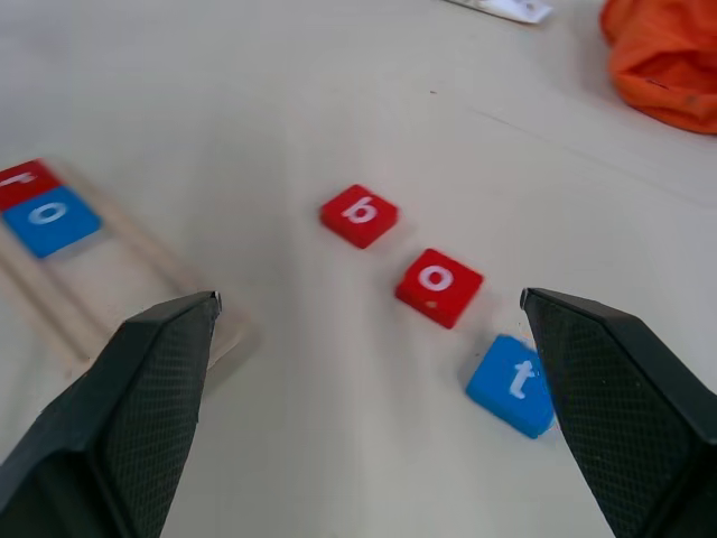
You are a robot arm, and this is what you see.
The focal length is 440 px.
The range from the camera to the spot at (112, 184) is 23.3cm.
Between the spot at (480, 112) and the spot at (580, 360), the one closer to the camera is the spot at (580, 360).
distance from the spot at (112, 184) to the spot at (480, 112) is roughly 23.9cm
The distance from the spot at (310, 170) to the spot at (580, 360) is 19.8cm.
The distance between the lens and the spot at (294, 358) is 17.8cm.
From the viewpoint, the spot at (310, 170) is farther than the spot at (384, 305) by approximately 5.3cm.
